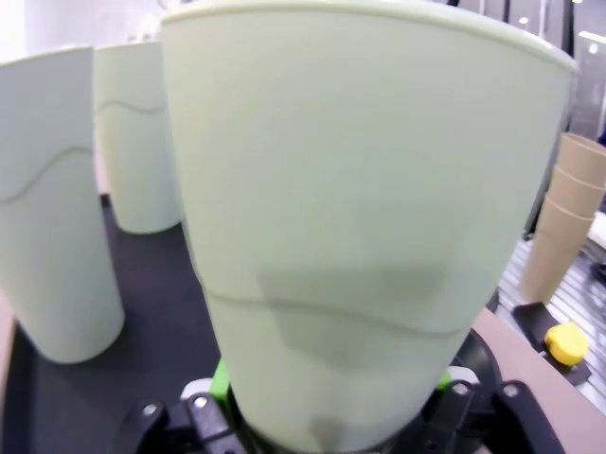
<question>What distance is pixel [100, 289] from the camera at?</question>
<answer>16.0cm</answer>
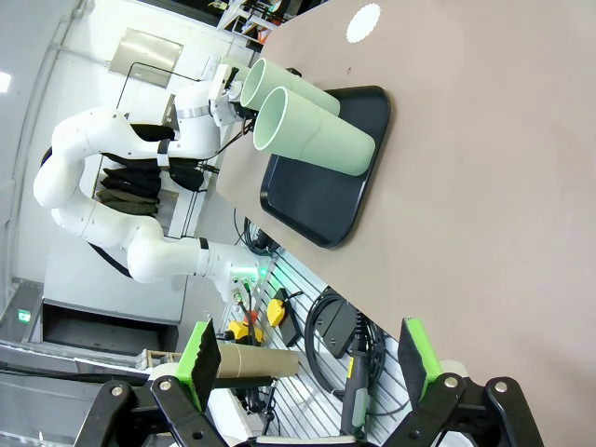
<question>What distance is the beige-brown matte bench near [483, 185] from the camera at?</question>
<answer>31.4cm</answer>
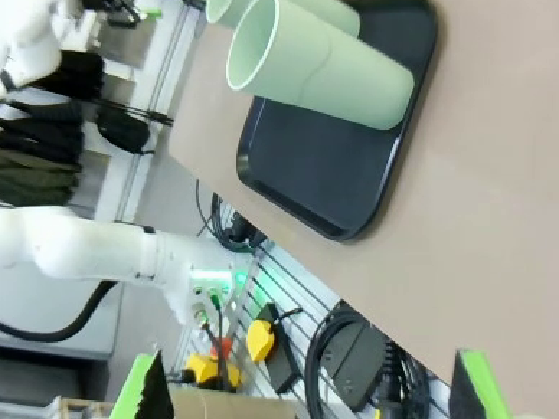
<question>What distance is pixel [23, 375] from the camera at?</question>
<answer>447.5cm</answer>
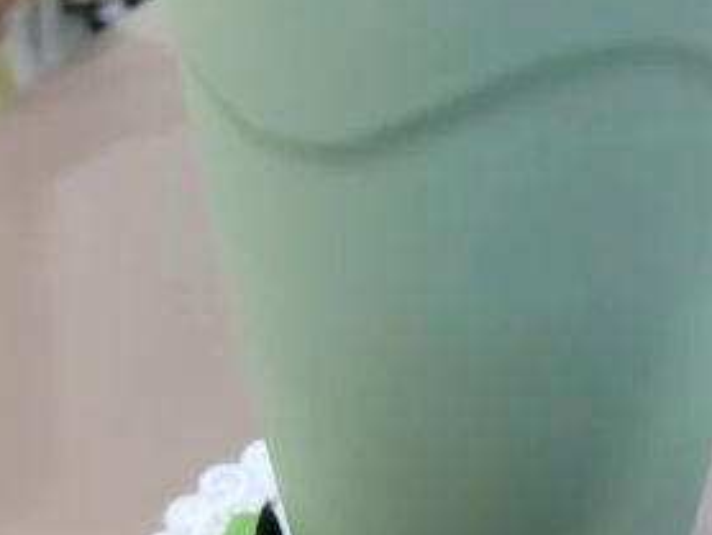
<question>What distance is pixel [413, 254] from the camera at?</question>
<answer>8.5cm</answer>
